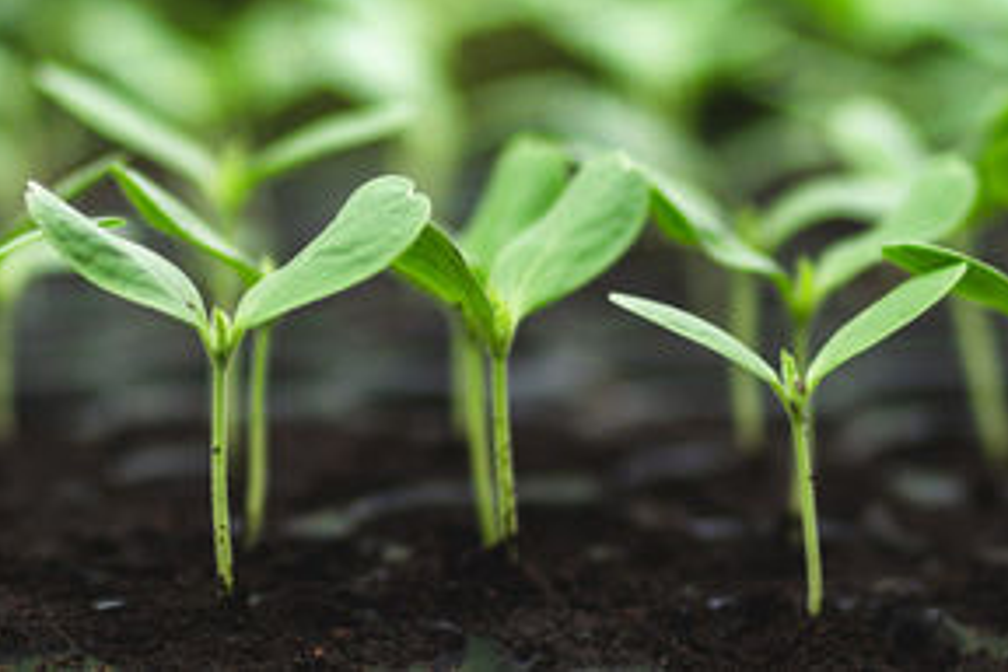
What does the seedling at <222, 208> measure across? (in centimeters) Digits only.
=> 3.9
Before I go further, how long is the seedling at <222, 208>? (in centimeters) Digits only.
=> 6.8
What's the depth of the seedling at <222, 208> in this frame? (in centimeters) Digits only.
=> 41.6
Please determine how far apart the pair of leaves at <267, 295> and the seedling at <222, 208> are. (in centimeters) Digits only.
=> 8.8
